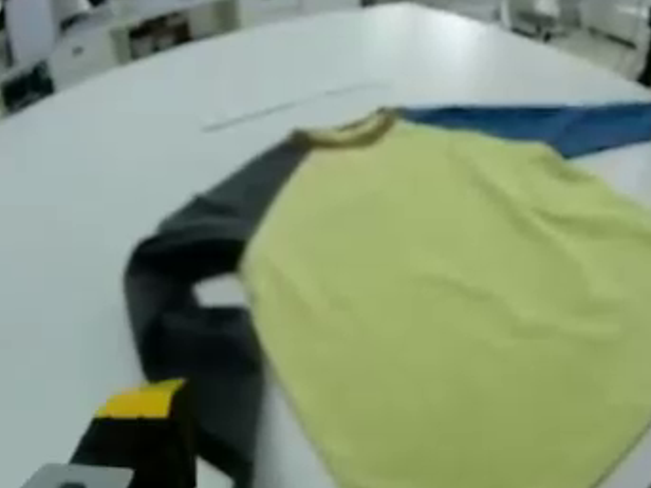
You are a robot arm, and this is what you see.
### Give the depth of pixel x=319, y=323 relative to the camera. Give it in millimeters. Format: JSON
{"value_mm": 263}

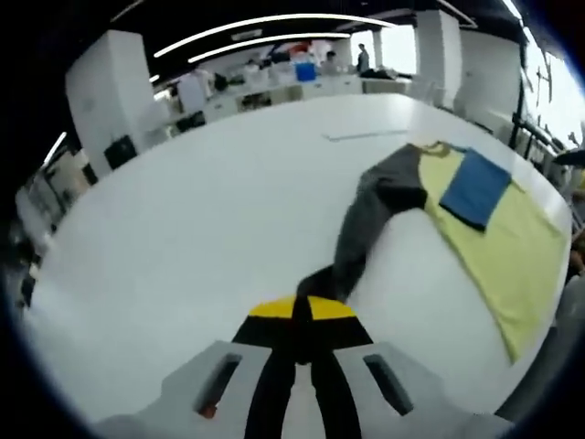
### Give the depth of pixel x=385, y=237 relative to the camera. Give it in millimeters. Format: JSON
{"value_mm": 212}

